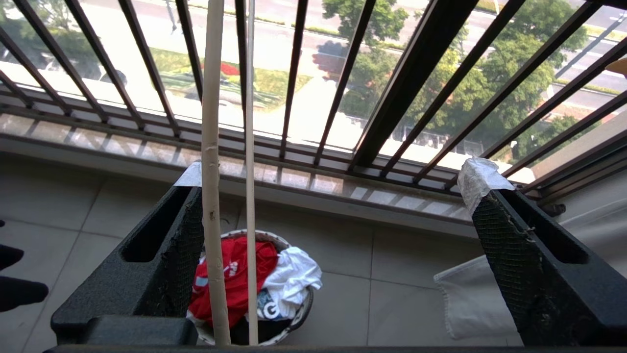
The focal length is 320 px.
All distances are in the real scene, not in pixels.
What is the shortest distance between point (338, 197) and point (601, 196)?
86.3cm

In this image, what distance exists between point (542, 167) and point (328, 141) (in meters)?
0.746

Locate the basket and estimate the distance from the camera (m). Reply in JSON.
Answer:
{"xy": [303, 309], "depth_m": 0.906}

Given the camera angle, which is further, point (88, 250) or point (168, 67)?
point (88, 250)

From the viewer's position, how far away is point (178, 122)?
1121mm

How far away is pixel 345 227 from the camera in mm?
1388

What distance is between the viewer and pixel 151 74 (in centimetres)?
86.5

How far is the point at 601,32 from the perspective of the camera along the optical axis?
0.608 m

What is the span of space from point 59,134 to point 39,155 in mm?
237

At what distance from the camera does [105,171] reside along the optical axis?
1.309 metres

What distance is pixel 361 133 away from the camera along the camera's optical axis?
107.1 centimetres

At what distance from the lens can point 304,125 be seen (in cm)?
104.1

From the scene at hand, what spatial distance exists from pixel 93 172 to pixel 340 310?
1175 mm

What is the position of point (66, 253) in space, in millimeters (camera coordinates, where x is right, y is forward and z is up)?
(-952, 1211, -296)

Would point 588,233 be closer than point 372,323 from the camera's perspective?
Yes

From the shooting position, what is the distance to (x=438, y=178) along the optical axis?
47.08 inches

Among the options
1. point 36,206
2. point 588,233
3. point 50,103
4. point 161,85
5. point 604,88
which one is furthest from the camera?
point 36,206

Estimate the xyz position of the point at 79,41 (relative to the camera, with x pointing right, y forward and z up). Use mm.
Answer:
(-614, 825, 353)

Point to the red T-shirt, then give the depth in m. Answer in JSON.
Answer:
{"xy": [235, 279], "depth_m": 0.882}
